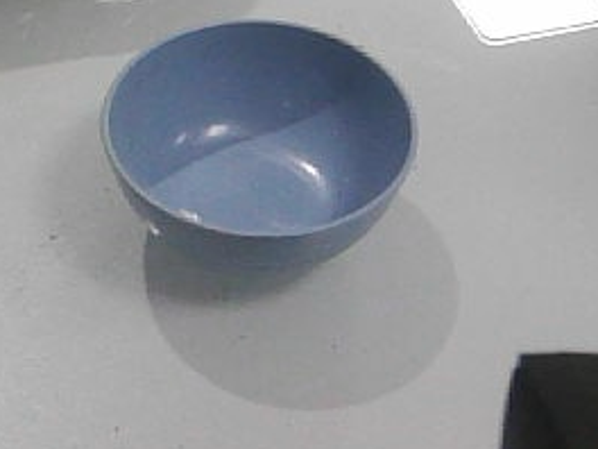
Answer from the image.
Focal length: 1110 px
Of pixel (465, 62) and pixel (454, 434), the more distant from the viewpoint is pixel (465, 62).
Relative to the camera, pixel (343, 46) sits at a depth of 512 mm.
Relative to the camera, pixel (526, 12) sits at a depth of 627 mm.
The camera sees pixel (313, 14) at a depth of 615 mm.
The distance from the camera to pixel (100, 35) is 591 mm.
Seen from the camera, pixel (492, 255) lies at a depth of 505 mm.
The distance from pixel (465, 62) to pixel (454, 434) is 230 mm.
